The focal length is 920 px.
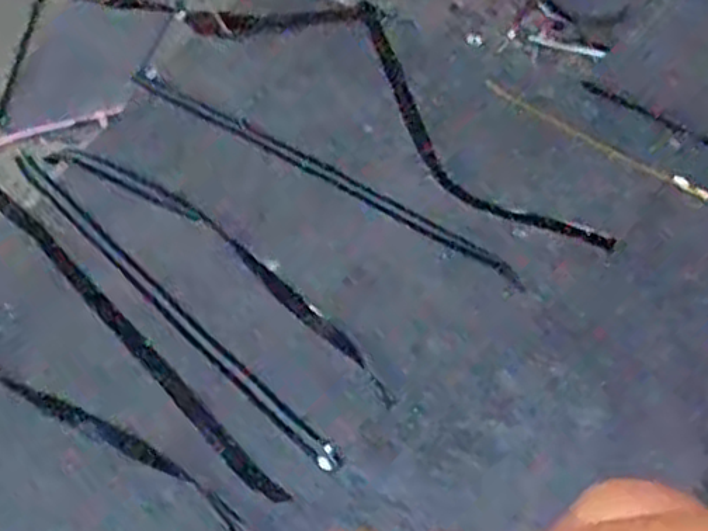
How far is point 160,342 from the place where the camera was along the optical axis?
0.80m

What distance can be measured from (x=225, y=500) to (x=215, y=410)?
0.261 ft

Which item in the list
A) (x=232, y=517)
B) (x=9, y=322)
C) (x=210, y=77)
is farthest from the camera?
(x=210, y=77)

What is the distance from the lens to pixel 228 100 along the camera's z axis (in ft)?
3.29

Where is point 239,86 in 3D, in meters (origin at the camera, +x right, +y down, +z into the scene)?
(-0.125, -0.196, 1.002)

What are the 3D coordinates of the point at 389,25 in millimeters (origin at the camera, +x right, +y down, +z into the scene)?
(44, -292, 1115)

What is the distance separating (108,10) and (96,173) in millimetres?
263

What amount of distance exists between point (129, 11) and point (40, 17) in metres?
0.10

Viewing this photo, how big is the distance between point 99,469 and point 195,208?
0.880ft

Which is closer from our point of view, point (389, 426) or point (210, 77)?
point (389, 426)

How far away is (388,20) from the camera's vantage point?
1109 millimetres

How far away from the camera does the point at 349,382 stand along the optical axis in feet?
2.53

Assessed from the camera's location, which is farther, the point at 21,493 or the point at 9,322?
the point at 9,322

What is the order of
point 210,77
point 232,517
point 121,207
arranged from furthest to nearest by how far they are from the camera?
point 210,77, point 121,207, point 232,517

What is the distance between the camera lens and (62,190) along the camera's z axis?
0.91 metres

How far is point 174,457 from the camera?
738 mm

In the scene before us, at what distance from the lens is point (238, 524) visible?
2.320ft

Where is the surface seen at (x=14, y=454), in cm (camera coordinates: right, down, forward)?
(-27.6, 15.3, 74.3)

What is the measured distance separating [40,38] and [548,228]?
62.6 centimetres

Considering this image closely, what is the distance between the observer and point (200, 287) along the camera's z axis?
82.9cm

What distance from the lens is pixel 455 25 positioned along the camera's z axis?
1.10 metres

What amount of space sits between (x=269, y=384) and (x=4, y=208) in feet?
1.10

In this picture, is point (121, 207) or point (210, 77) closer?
point (121, 207)
